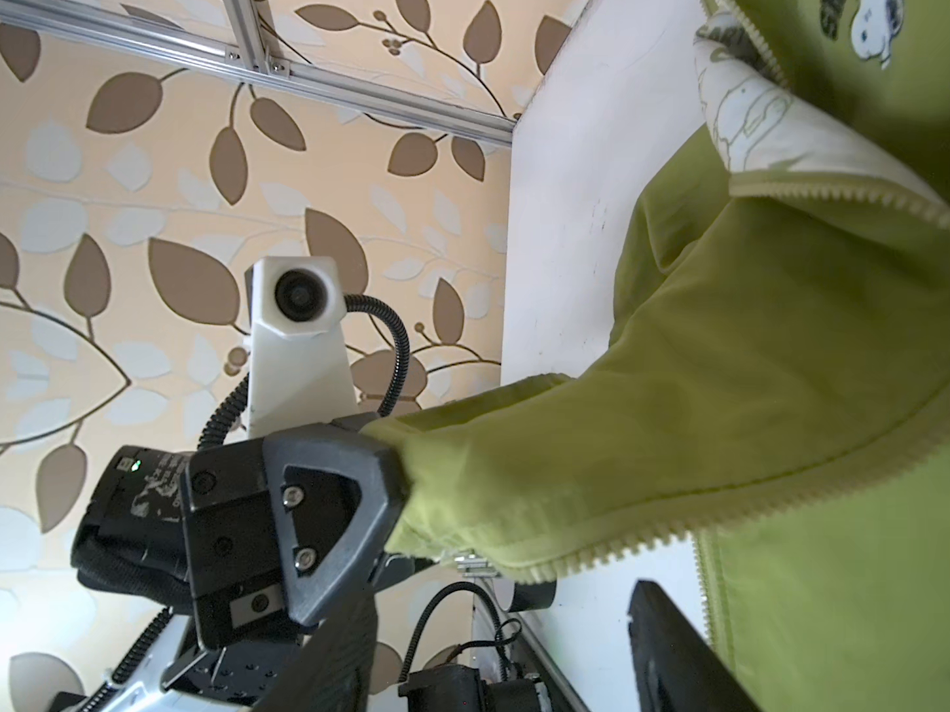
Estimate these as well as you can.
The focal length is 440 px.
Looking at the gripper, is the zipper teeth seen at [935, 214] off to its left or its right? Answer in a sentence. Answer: The side of the gripper that the zipper teeth seen at [935, 214] is on is the right.
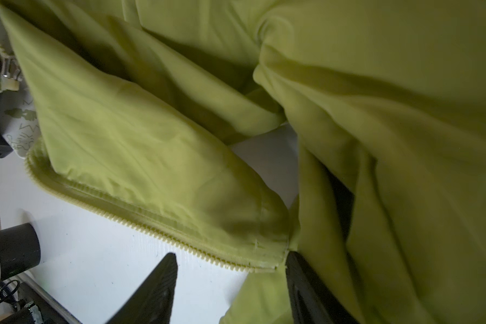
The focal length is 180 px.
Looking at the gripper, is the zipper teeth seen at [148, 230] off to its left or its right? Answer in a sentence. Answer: The side of the gripper that the zipper teeth seen at [148, 230] is on is the left.
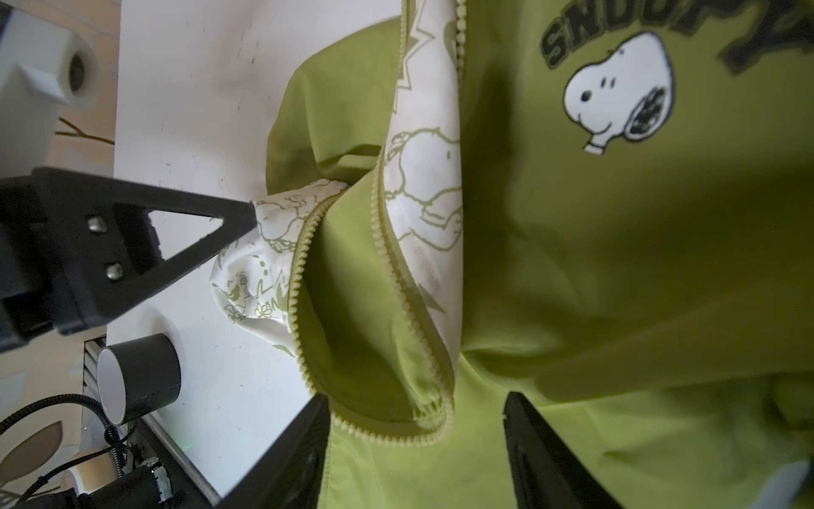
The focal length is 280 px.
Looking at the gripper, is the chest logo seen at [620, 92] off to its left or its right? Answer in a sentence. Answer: The side of the gripper that the chest logo seen at [620, 92] is on is the right.
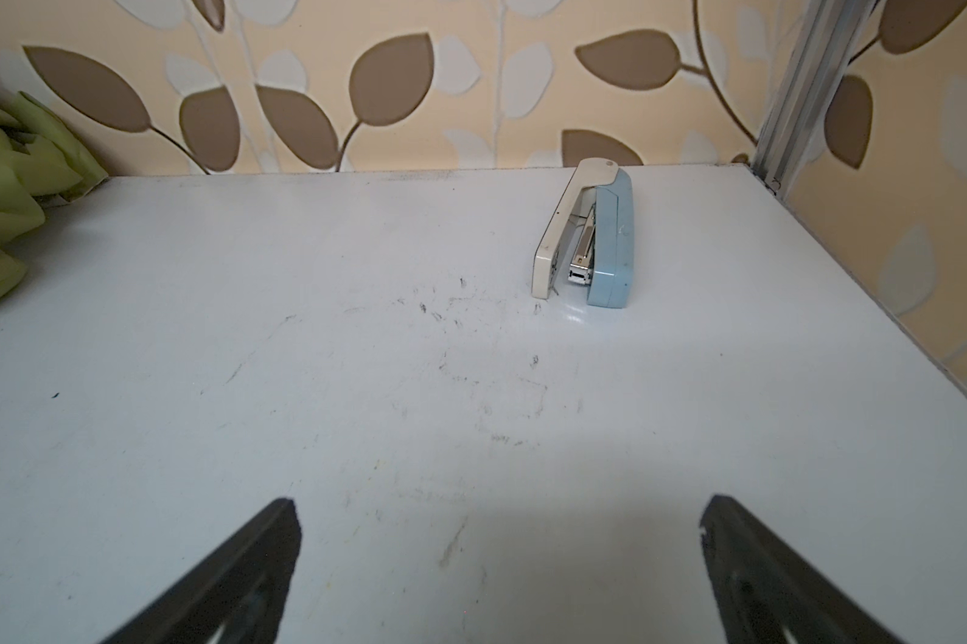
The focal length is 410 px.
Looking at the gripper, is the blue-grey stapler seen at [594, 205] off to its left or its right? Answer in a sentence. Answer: The side of the gripper that the blue-grey stapler seen at [594, 205] is on is the right.
